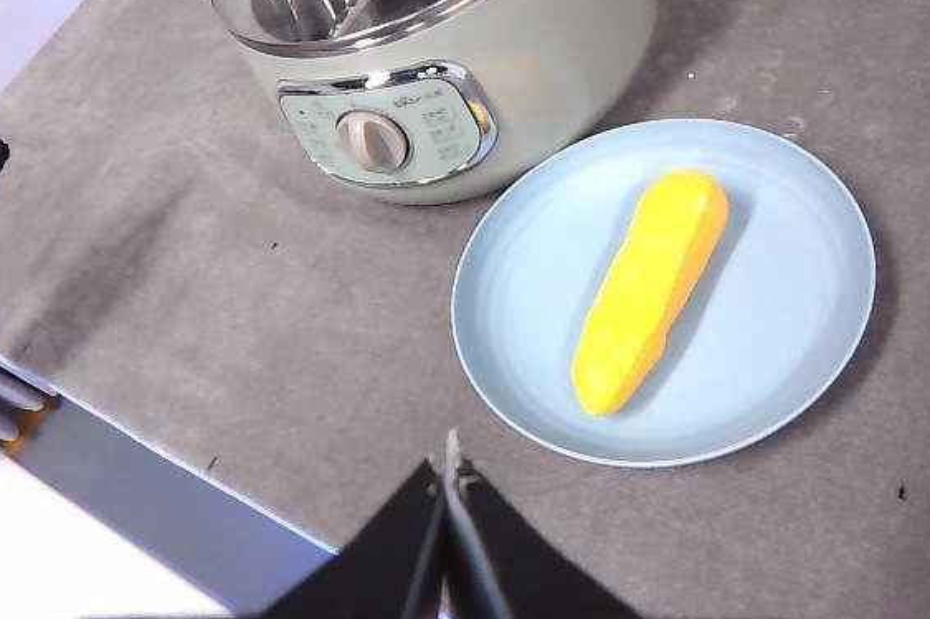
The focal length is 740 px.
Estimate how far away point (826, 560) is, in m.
0.297
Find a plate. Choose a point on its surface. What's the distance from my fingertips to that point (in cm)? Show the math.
Where the fingertips would meet: at (447, 474), depth ≈ 13.4 cm
Plate: at (798, 352), depth ≈ 34.0 cm
Forward = object depth − fingertip depth = 34.0 − 13.4 = 20.6 cm
Right of the fingertips ≈ 15.9 cm
Down from the fingertips ≈ -1.6 cm
Straight-line distance = √(forward² + right² + down²) = √(20.6² + 15.9² + (-1.6)²) = 26.1 cm
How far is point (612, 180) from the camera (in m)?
0.423
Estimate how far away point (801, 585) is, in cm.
29.6
